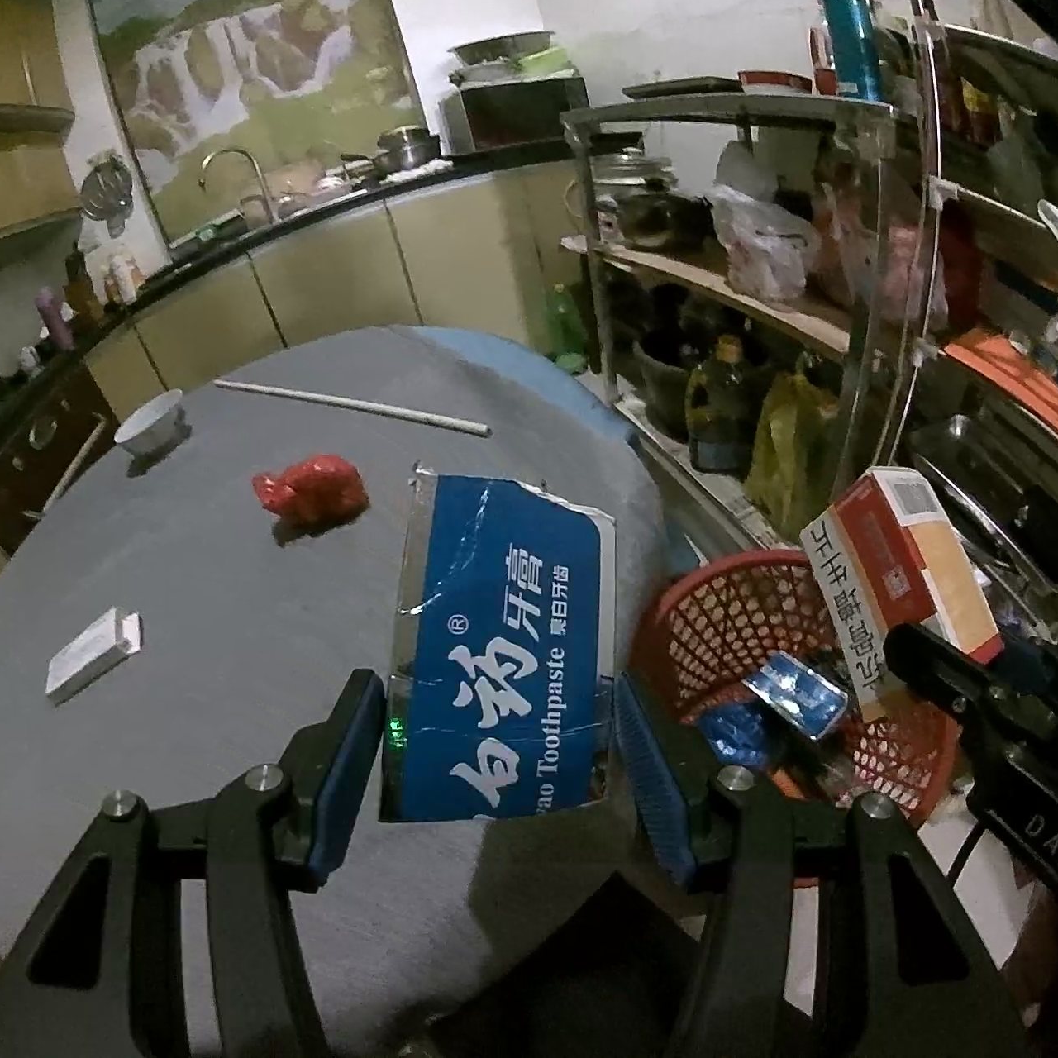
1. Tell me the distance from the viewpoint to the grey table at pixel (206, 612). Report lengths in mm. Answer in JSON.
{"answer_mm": 342}
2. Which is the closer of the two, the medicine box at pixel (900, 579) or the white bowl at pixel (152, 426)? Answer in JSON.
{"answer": "medicine box"}
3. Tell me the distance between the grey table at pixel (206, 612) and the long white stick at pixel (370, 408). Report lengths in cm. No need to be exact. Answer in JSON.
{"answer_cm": 26}
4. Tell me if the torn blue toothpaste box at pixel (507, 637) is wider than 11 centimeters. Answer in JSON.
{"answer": false}
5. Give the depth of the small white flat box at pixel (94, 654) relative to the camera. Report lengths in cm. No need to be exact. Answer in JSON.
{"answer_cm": 31}
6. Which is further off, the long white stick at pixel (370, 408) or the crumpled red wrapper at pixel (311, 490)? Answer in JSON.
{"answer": "long white stick"}
